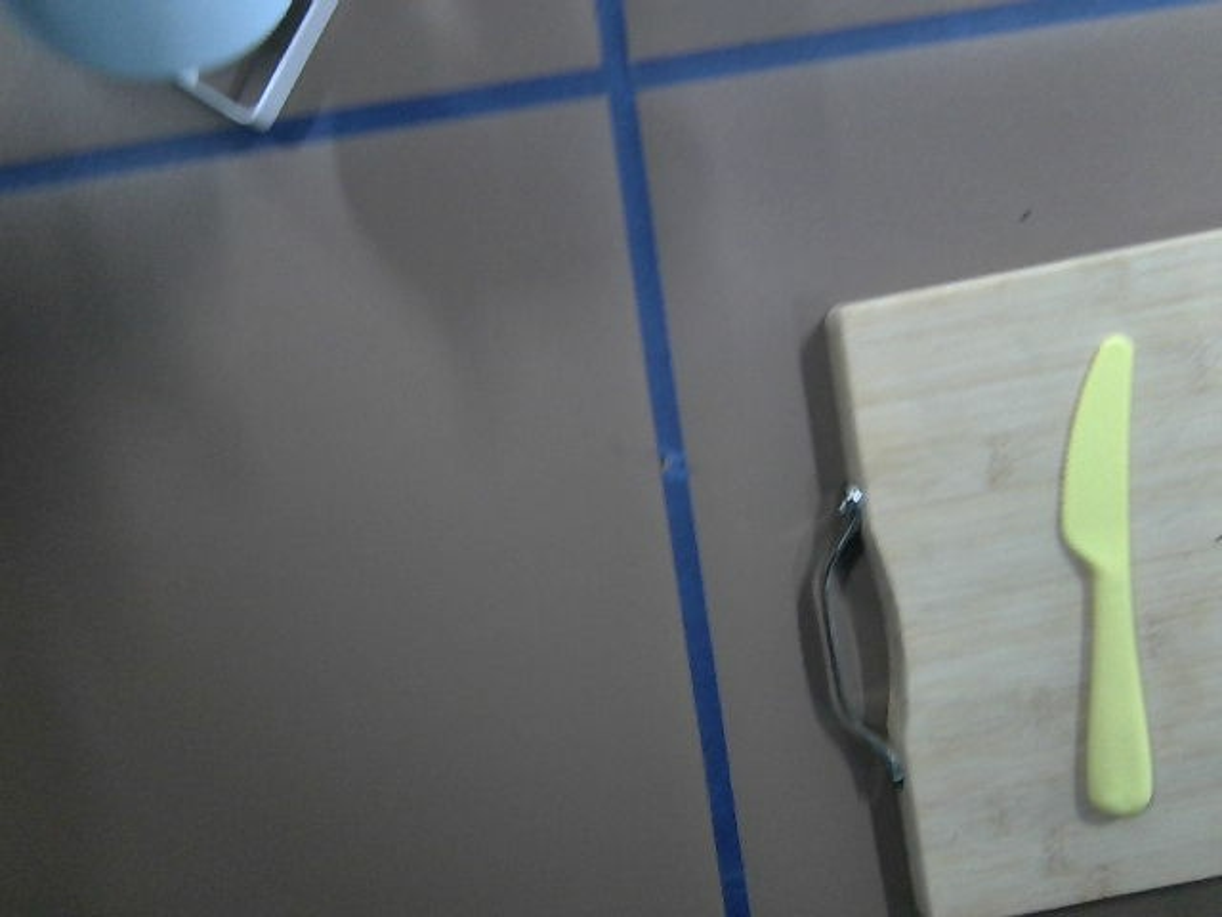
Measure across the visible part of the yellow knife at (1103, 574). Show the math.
Real size: about 16.6 cm
Edges: (1094, 357), (1114, 815)
Apparent size = sqrt((1114 - 1094)^2 + (815 - 357)^2) = 458 px
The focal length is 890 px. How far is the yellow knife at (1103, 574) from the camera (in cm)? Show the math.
Distance = focal length * real size / apparent size = 890 * 16.6 / 458 = 32.3 cm
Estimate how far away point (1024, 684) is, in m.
0.32
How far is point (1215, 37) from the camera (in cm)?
30.7
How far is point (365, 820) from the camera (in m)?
0.33
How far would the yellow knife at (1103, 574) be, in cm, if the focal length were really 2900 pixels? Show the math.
Distance = focal length * real size / apparent size = 2900 * 16.6 / 458 = 105.1 cm
